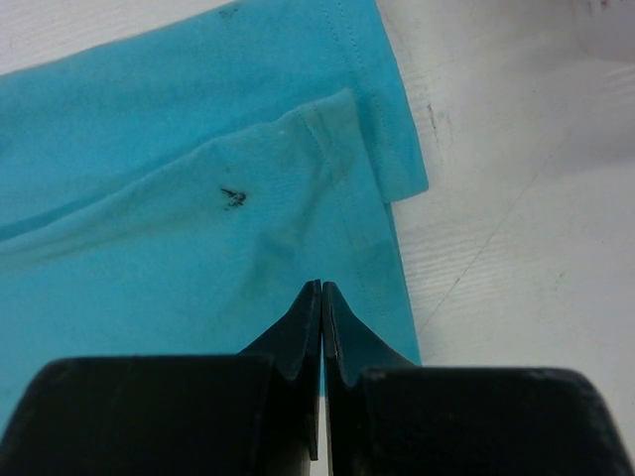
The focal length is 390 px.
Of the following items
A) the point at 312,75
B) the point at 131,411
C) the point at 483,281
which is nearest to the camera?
the point at 131,411

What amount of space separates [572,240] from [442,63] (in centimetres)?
10.3

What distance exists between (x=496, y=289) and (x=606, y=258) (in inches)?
2.10

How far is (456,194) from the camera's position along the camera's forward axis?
7.10 inches

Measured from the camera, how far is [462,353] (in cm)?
19.9

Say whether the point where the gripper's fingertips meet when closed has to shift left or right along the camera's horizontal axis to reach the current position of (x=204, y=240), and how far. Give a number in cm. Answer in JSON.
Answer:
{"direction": "left", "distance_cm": 5.6}

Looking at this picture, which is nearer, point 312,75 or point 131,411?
point 131,411

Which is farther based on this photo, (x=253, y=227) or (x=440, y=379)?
(x=253, y=227)

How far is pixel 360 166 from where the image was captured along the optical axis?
16.9 cm

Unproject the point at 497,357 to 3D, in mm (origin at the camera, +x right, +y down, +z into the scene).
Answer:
(88, 58, 199)

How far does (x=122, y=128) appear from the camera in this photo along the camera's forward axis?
0.17 metres

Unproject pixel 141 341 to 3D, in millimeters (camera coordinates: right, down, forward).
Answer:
(-95, 50, 201)

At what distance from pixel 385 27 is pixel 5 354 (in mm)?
250

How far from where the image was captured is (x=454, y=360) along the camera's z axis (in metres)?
0.20

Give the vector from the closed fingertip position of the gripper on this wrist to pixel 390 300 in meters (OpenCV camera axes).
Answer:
(0.033, 0.010, 0.042)

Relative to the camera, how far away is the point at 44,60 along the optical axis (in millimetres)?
172

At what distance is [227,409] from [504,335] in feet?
0.64

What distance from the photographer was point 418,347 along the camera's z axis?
0.20 meters

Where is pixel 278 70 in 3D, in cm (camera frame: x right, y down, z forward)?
(-2.0, -7.2, 16.1)

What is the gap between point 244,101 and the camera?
0.542 feet

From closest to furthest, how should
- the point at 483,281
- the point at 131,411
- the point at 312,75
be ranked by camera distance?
the point at 131,411, the point at 312,75, the point at 483,281

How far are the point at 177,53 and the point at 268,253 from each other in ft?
0.31

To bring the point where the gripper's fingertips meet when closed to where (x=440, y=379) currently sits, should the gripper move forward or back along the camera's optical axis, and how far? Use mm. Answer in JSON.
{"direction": "back", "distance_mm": 116}

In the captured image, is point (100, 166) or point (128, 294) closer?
point (100, 166)

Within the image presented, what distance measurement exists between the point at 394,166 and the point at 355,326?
0.09m

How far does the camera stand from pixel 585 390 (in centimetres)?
3.3

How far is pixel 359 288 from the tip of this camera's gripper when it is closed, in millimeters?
43
